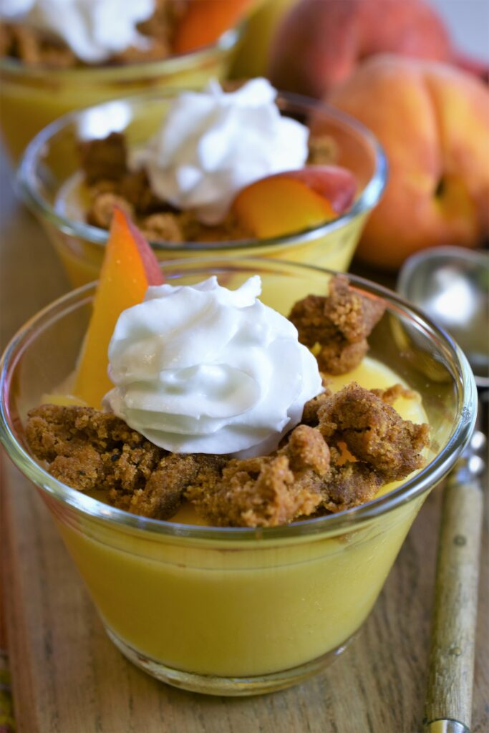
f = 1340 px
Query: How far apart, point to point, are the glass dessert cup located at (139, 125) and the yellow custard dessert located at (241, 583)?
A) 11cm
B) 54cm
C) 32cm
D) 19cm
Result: D
